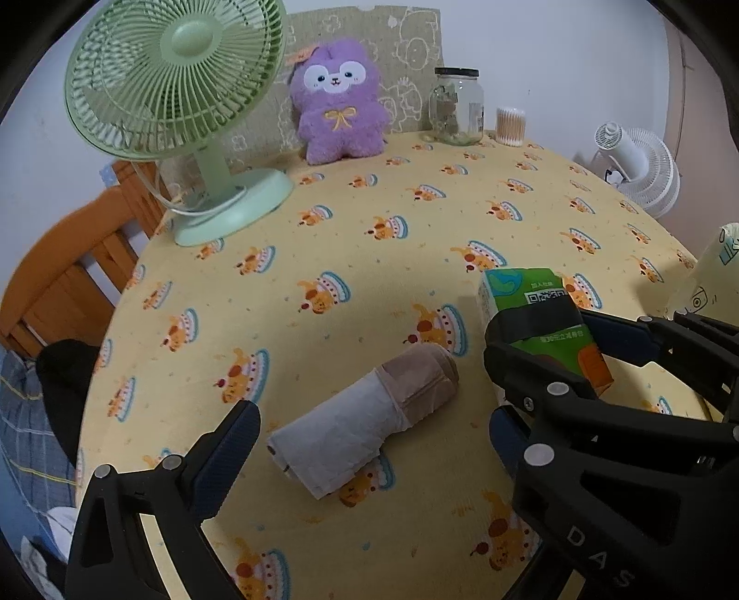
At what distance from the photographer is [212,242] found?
0.27 m

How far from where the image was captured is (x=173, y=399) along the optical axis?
147 mm

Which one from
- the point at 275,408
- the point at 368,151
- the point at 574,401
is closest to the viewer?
the point at 574,401

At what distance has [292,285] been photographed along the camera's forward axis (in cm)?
20.1

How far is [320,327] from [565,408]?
0.464 feet

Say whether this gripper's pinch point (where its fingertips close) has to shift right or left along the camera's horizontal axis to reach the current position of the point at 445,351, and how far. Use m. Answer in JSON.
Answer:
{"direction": "right", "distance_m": 0.035}

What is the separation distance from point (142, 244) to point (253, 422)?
1.874 ft

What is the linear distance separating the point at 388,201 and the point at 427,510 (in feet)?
0.86

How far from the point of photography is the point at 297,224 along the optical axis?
0.26 meters

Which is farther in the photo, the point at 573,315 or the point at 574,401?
the point at 573,315

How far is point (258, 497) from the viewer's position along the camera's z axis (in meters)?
0.11

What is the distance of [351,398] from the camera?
0.398ft

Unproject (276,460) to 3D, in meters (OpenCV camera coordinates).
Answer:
(-0.041, 0.058, 0.106)

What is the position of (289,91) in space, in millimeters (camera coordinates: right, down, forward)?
(-140, -387, 343)

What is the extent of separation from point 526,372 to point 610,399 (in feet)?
0.29

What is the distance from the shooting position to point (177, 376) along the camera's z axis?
158 millimetres

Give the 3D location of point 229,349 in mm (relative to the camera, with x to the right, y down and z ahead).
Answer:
(-94, 18, 169)

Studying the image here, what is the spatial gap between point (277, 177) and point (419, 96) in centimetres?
32.5

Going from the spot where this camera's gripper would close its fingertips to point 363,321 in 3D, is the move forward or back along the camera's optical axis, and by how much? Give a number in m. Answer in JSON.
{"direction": "forward", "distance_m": 0.041}

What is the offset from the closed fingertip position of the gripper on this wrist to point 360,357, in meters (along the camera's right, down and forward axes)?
(-0.006, -0.016, 0.025)

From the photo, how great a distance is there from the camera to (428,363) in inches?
4.92

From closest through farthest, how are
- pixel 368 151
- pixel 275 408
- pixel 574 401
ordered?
pixel 574 401, pixel 275 408, pixel 368 151

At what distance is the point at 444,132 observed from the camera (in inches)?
14.93

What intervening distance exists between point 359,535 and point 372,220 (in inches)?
9.29

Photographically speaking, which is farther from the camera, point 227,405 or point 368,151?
point 368,151

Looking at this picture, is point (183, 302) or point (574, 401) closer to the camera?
point (574, 401)

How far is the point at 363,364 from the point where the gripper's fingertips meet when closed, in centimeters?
2.6
